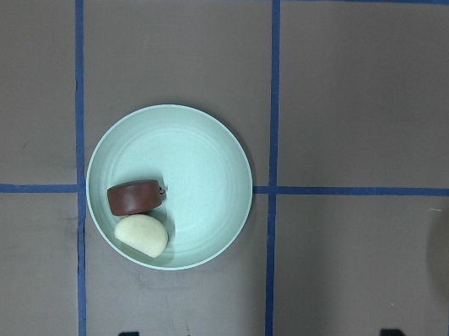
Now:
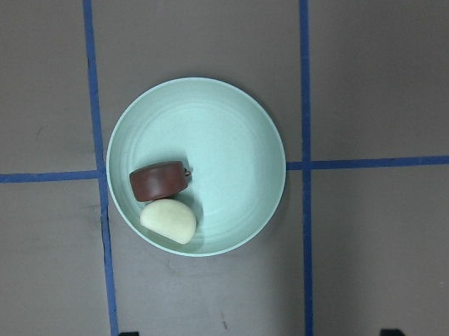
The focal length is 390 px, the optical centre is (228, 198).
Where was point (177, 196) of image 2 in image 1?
[151, 212]
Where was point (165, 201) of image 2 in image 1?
[139, 216]
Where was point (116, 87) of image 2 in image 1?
[101, 109]
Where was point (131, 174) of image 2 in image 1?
[109, 190]
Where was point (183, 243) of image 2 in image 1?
[154, 257]
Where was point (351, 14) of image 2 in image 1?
[316, 58]
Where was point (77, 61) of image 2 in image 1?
[65, 84]
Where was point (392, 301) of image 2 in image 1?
[347, 321]
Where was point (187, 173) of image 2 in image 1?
[162, 192]
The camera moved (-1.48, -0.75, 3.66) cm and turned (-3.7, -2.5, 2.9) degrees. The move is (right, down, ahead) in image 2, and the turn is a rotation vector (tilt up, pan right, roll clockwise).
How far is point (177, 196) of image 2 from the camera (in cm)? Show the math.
Match in image 1: (151, 212)
Lens distortion: small
Without the rotation = (151, 212) rotated by (3.7, 2.5, -2.9) degrees = (169, 190)
Parallax in x = 169 - 177 = -8 px, too small to triangulate
Estimated depth ≈ 46.4 cm
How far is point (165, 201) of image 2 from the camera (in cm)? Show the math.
Match in image 1: (139, 216)
Lens distortion: small
Without the rotation = (139, 216) rotated by (3.7, 2.5, -2.9) degrees = (157, 195)
Parallax in x = 157 - 165 = -8 px, too small to triangulate
Estimated depth ≈ 43.3 cm
